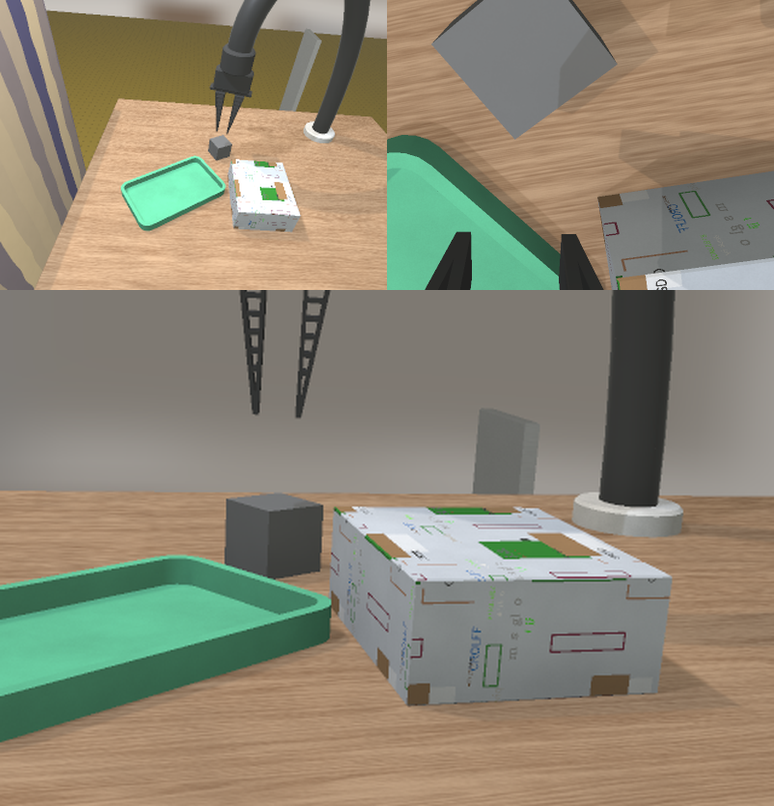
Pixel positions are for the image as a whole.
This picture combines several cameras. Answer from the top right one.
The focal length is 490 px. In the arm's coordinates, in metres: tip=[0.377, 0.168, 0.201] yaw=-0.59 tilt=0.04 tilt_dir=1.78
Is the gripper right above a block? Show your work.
Block: pixel (524, 47)
Where the gripper would land: (524, 109)
Gap right in the picture: about 0.000 m
Gap up in the picture: about 0.037 m
Picture right, in the arm's axes = (cos(yaw), sin(yaw)) = (cos(-0.59), sin(-0.59)) = (0.831, -0.556)
Picture up, in the arm's axes = (-sin(yaw), cos(yaw)) = (0.556, 0.831)
Move = gap right * picture right + gap up * picture up = 0.000 * (0.831, -0.556) + 0.037 * (0.556, 0.831) = (0.021, 0.031) m
New position = tip + move = (0.377, 0.168) + (0.021, 0.031) = (0.398, 0.199) m
Distance to move = sqrt(0.021^2 + 0.031^2) = 0.037 m
Lined up (within 0.02 m)? 0.037 >= 0.02, so no
